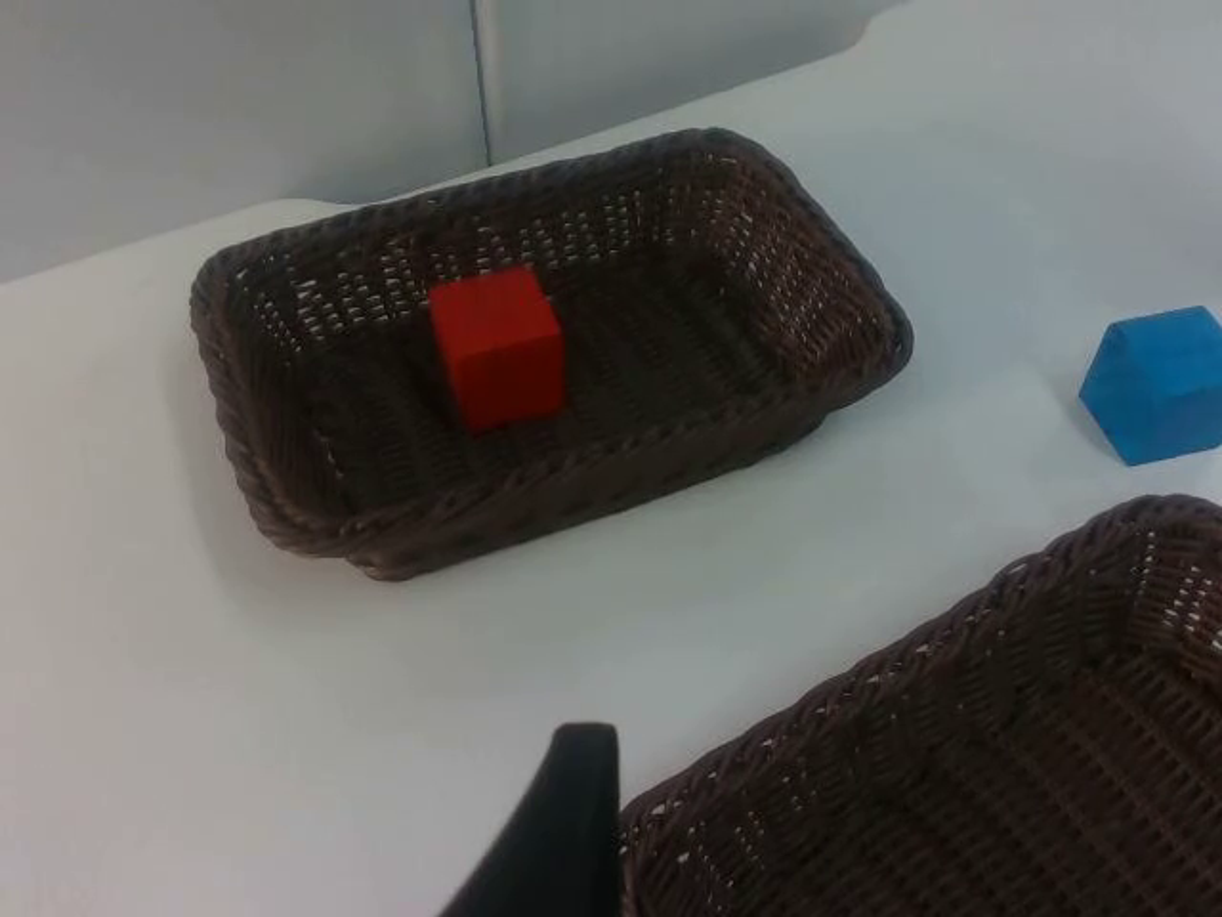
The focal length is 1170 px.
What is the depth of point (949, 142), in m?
0.715
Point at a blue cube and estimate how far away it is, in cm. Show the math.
Pixel: (1159, 383)
Edges: (1141, 318), (1169, 457)
Span in the image = √((1169 - 1141)² + (457 - 318)²) = 142 px
Physical span ≈ 6.6 cm
Depth = focal length · physical span / span in the image = 1170 · 6.6 / 142 = 54.4 cm
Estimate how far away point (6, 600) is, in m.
0.507
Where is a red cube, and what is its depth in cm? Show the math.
Pixel: (499, 348)
Edges: (483, 276), (520, 420)
Span in the image = √((520 - 483)² + (420 - 276)²) = 149 px
Physical span ≈ 6.8 cm
Depth = focal length · physical span / span in the image = 1170 · 6.8 / 149 = 53.4 cm
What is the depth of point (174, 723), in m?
0.471
